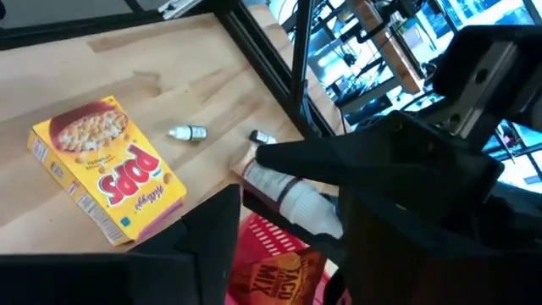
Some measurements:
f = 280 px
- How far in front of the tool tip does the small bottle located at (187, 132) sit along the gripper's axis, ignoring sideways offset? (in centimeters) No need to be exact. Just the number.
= 23
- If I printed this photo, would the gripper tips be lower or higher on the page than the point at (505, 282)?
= higher
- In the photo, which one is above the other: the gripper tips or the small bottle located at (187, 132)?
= the small bottle located at (187, 132)
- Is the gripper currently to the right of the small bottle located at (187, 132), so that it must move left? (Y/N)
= Y
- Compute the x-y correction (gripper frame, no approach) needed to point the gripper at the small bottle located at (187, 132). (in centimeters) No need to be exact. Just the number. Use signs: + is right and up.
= -11, -4
